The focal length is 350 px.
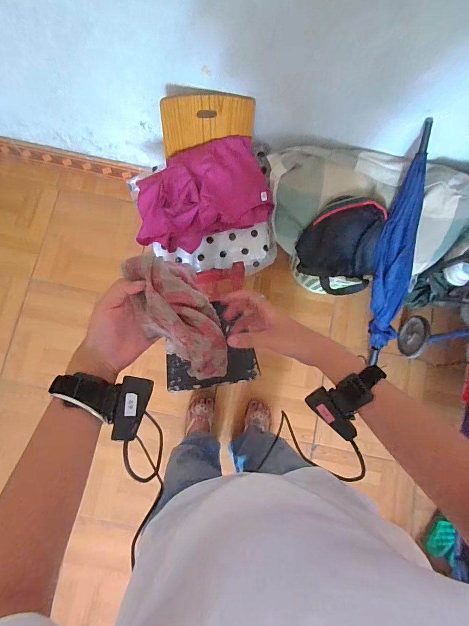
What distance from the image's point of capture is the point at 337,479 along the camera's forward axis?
1.655 ft

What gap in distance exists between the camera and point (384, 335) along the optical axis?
119.4cm

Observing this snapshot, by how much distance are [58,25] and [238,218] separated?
60.5 cm

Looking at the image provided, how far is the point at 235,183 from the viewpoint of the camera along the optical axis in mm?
984

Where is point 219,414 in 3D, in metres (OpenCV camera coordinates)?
(-0.058, 0.369, 1.285)

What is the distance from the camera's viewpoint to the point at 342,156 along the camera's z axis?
3.163 ft

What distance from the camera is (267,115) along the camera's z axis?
955mm

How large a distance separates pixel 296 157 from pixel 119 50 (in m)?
0.50

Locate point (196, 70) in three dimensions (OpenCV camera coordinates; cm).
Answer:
(-9.4, -59.5, 85.1)

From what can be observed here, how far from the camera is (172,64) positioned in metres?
0.84

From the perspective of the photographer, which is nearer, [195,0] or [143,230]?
[195,0]

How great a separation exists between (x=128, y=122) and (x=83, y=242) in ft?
1.72

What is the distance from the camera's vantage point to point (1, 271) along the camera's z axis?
1322mm

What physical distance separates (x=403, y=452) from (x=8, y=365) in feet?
4.53

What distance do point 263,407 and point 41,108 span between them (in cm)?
125.1

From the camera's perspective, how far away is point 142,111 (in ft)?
3.31

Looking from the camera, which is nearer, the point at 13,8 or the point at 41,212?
the point at 13,8

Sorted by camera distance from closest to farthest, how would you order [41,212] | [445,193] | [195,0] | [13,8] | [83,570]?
[195,0], [13,8], [445,193], [83,570], [41,212]

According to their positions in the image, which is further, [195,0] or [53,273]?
[53,273]

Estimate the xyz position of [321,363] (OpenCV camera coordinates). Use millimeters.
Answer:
(107, 62, 440)

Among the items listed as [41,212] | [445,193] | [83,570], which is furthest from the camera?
[41,212]

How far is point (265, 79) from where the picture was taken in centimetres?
85.5

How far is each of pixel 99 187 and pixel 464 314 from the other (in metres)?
1.50
